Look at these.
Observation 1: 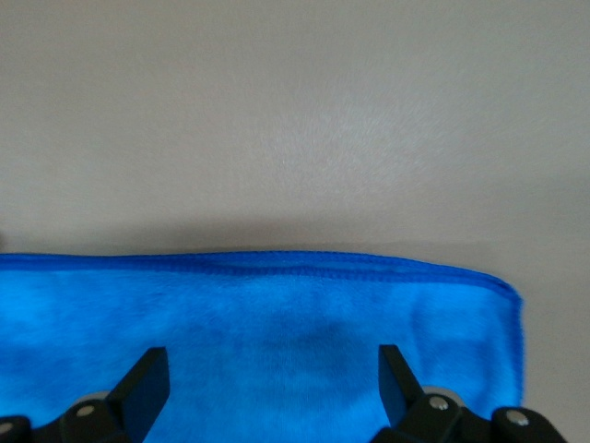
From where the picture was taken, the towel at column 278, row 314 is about 198 millimetres away.
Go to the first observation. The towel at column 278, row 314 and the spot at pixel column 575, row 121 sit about 199 millimetres from each other.
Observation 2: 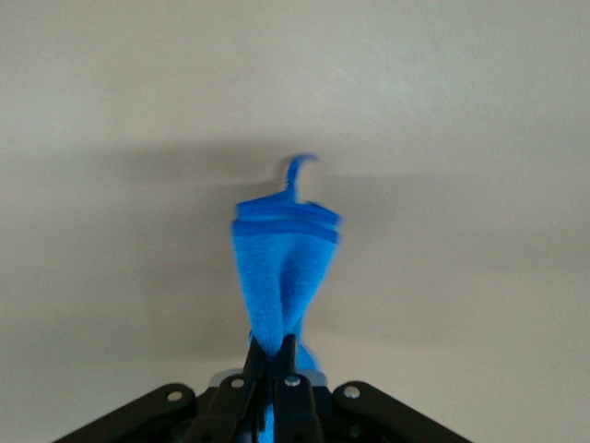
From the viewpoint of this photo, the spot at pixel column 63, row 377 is 285 millimetres away.
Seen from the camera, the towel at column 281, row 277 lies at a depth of 157 millimetres.
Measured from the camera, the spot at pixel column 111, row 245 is 254 millimetres away.
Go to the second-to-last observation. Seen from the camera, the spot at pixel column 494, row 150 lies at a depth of 200 millimetres.
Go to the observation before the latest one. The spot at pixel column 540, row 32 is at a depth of 194 millimetres.
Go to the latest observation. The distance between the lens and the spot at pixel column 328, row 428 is 105 millimetres.
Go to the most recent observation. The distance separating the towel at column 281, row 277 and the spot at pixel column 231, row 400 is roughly 60 millimetres.
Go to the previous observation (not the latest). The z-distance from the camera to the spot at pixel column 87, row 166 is 200 millimetres.
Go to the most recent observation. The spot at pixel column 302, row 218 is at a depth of 167 millimetres.
